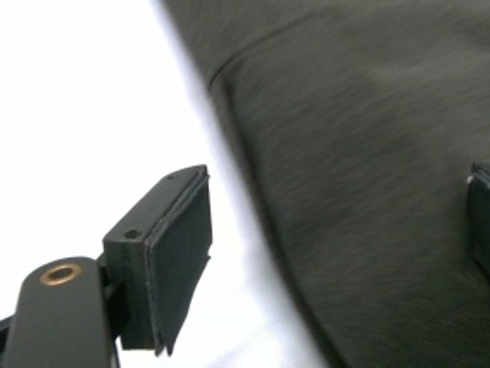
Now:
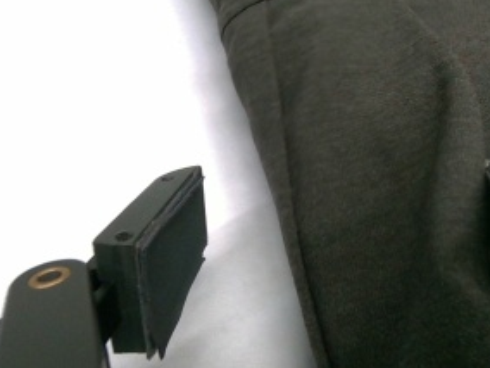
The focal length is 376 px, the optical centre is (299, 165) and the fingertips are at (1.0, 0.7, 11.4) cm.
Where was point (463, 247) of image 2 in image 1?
[449, 246]
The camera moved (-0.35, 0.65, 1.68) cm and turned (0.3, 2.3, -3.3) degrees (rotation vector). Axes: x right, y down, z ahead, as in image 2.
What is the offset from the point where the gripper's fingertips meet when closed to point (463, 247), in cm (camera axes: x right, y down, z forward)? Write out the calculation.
Same point in image 1: (449, 246)
Lens distortion: small
With the camera's turn undone = (449, 246) rotated by (-0.3, -2.3, 3.3) degrees = (427, 255)
Parallax in x = 427 - 463 = -36 px
Pixels from centre = 427 - 299 = 128 px
Depth = (focal length * move right - pixels from centre * move ahead) / parallax = (376 * (-0.35) - 128 * 1.68) / (-36) = (-131.6 - 215.04) / (-36) = -346.64 / (-36) = 9.6 cm
Right of the camera = (x - centre x) * depth / focal length = (463 - 299) * 9.6 / 376 = 4.2 cm
Down from the camera = (y - centre y) * depth / focal length = (247 - 165) * 9.6 / 376 = 2.1 cm
From the fingertips = (right, down, depth) - fingertips = (4.2, 2.1, 9.6) - (1.0, 0.7, 11.4) = (3.2, 1.4, -1.8) cm
Is that point where the fingertips would close? maybe
